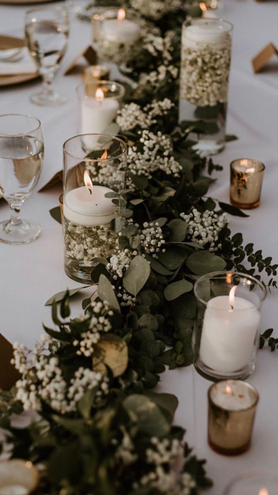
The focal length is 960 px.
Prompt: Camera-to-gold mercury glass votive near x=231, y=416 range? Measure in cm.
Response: Approximately 92.7 cm

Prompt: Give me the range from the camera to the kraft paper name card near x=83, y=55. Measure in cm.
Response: Approximately 179.9 cm

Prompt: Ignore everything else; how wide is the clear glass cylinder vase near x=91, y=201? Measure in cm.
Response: Approximately 7.3 cm

